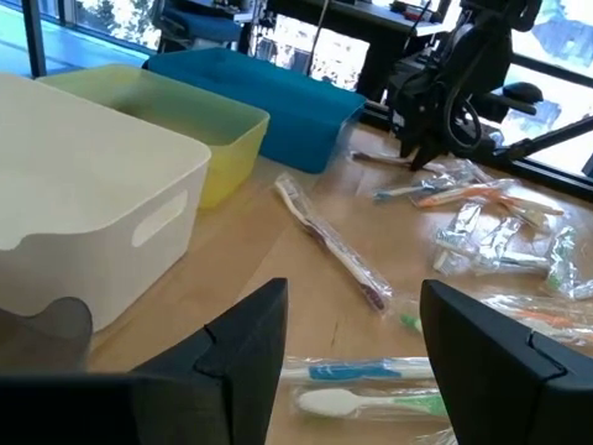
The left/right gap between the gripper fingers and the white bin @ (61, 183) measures 22.8 centimetres left.
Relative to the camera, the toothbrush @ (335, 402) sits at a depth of 22.2 centimetres.
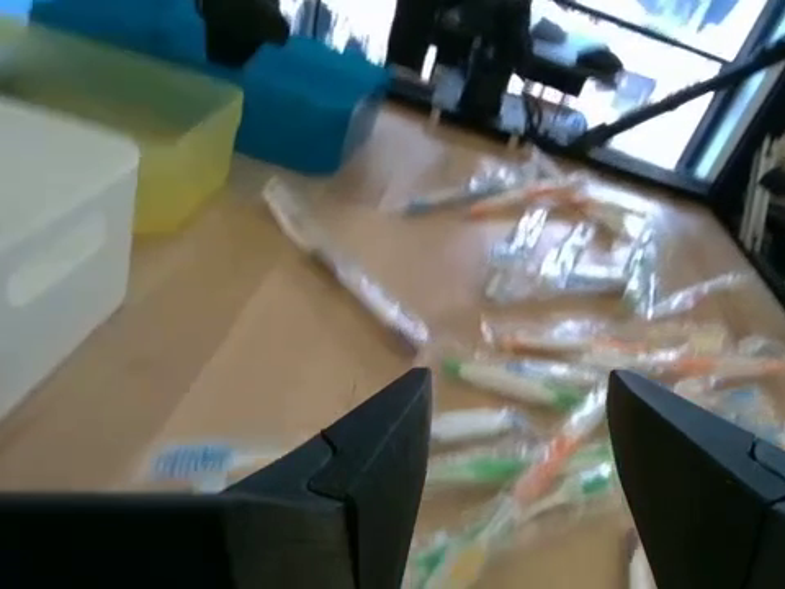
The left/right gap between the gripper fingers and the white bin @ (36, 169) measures 19.1 centimetres left.
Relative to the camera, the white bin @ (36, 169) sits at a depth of 21.8 centimetres.
